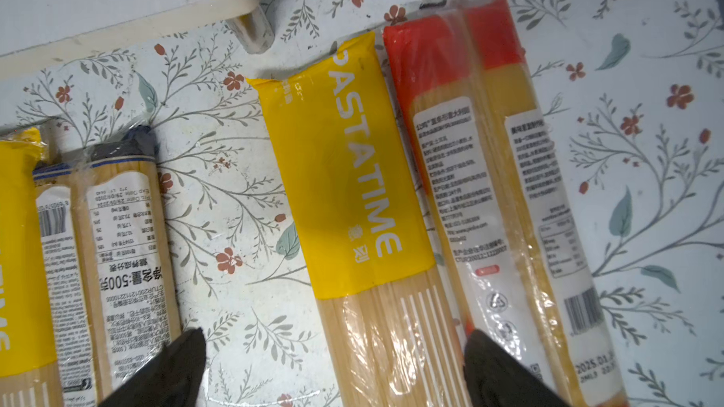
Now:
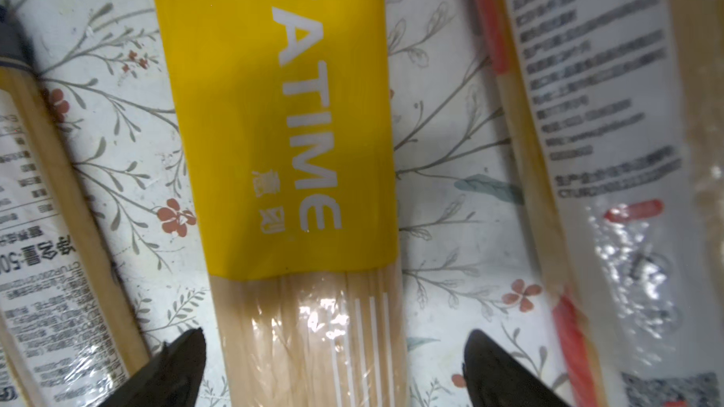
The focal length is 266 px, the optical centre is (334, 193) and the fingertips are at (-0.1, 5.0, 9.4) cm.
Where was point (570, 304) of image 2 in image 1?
[469, 321]
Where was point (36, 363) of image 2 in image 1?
[118, 357]
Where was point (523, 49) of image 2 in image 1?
[433, 187]
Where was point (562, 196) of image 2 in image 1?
[457, 261]
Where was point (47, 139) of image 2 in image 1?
[157, 203]
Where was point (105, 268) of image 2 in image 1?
[172, 293]
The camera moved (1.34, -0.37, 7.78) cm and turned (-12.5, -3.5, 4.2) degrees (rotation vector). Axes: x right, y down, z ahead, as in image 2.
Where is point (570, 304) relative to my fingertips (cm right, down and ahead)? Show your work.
In image 1: (469, 321)
Lens distortion: small
Without the rotation = (469, 321) rotated by (12.5, 3.5, -4.2) degrees = (486, 248)
Parallax in x = 486 - 570 = -84 px
Pixels from centre = 486 - 334 = 152 px
Depth = (focal length · move right - pixels from centre · move ahead) / parallax = (266 · 1.34 - 152 · 7.78) / (-84) = (356.44 - 1182.56) / (-84) = -826.12 / (-84) = 9.8 cm
Right of the camera ≈ 8.7 cm
Down from the camera ≈ 3.8 cm
From the fingertips = (right, down, depth) - fingertips = (8.7, 3.8, 9.8) - (-0.1, 5.0, 9.4) = (8.8, -1.2, 0.4) cm
Between the fingers? no
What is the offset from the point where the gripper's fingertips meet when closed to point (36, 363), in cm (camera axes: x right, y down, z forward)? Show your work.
In image 1: (118, 357)
Lens distortion: small
Without the rotation = (118, 357) rotated by (12.5, 3.5, -4.2) degrees = (172, 293)
Parallax in x = 172 - 36 = 136 px
Pixels from centre = 172 - 334 = -162 px
Depth = (focal length · move right - pixels from centre · move ahead) / parallax = (266 · 1.34 - (-162) · 7.78) / 136 = (356.44 - (-1260.36)) / 136 = 1616.8 / 136 = 11.9 cm
Right of the camera ≈ -13.4 cm
Down from the camera ≈ 7.2 cm
From the fingertips = (right, down, depth) - fingertips = (-13.4, 7.2, 11.9) - (-0.1, 5.0, 9.4) = (-13.3, 2.2, 2.5) cm
Between the fingers? no
